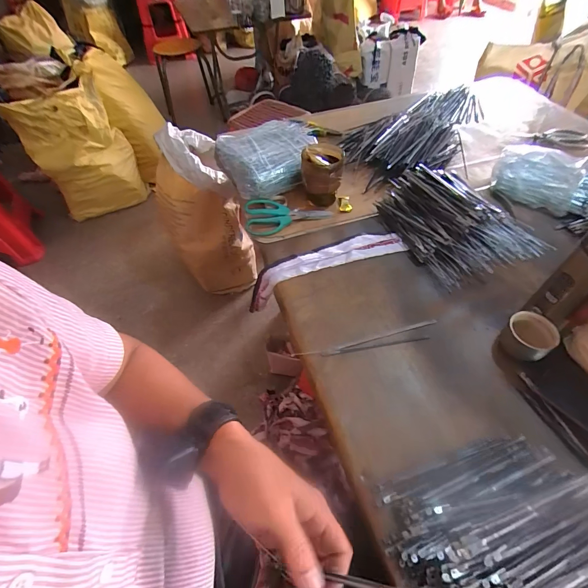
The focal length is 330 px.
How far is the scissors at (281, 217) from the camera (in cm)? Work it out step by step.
Opposite edges: (244, 215), (331, 215)
Real size across the line of sight ≈ 18.4 cm
Size in the image = 331 - 244 = 87 px
Depth = focal length · real size / size in the image = 330 · 18.4 / 87 = 69.8 cm
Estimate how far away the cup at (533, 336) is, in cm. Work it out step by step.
Opposite edges: (510, 316), (556, 347)
Real size across the line of sight ≈ 8.1 cm
Size in the image = √((556 - 510)² + (347 - 316)²) = 55 px
Depth = focal length · real size / size in the image = 330 · 8.1 / 55 = 48.6 cm
